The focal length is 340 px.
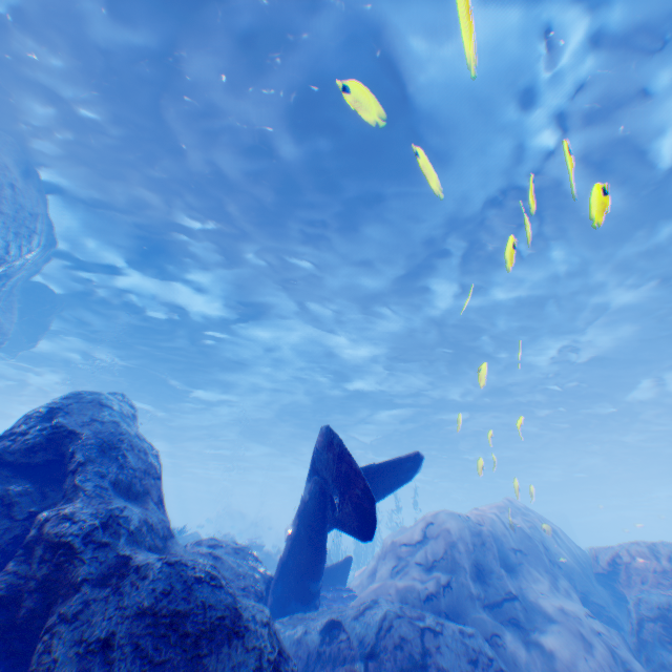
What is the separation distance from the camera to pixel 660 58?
8.04 metres

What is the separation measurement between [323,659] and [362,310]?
12819mm

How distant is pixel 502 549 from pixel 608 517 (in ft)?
228

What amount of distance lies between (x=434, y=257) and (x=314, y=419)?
19.7 metres

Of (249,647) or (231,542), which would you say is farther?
(231,542)

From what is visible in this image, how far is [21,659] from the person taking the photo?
3.58m

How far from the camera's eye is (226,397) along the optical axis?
26.4m

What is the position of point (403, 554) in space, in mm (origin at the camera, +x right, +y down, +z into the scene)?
(2027, 6551, 10055)

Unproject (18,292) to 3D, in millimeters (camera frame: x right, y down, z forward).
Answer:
(-13766, -1889, 14562)

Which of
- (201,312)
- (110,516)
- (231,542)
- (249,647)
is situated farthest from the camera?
(201,312)

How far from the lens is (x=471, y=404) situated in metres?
24.6

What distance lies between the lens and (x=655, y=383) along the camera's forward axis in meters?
20.5

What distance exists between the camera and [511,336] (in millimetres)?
17500

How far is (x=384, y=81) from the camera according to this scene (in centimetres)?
877

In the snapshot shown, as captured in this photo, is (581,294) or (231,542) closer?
(231,542)

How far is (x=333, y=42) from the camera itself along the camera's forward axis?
819cm

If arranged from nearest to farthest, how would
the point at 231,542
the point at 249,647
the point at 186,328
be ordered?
the point at 249,647 → the point at 231,542 → the point at 186,328

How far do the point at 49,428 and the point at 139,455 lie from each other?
135cm

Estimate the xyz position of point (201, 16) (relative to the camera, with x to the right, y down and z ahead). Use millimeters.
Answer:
(-3194, -7568, 7953)

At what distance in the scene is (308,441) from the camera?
34.4 metres

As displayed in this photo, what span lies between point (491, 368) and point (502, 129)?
14.0 meters

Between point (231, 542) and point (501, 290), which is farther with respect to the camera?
point (501, 290)

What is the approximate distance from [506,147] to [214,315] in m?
14.5
